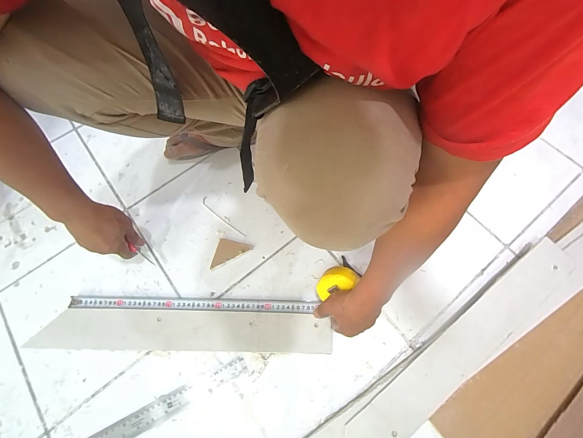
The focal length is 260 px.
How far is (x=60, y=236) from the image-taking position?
22.46 inches

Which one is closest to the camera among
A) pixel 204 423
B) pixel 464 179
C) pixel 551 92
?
pixel 551 92

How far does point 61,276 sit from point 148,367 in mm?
268

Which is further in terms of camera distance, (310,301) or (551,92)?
(310,301)

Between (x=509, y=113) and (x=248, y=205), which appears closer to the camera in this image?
(x=509, y=113)

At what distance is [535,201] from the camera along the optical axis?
0.585 metres

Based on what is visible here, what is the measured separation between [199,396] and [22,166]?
0.435m

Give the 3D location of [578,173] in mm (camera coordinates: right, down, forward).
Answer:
(658, -104, 595)

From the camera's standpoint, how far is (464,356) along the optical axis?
0.442 metres

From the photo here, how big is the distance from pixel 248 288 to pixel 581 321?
0.620 meters

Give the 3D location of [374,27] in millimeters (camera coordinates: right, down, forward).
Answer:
(53, -122, 166)

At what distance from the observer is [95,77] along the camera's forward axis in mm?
294

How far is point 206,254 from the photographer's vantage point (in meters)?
0.549

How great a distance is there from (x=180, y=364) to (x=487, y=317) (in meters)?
0.566

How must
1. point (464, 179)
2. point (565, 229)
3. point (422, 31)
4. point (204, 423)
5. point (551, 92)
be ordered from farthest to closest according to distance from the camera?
point (565, 229) > point (204, 423) > point (464, 179) > point (551, 92) > point (422, 31)

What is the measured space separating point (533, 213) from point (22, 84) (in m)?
0.881

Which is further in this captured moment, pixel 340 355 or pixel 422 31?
pixel 340 355

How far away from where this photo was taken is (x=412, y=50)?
0.177m

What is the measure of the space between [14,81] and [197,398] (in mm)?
512

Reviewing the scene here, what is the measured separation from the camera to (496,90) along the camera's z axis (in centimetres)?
18.6

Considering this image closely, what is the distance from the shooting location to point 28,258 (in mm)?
547

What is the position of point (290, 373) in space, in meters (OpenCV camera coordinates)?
(-0.001, 0.283, 0.470)

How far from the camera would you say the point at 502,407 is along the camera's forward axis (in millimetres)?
441
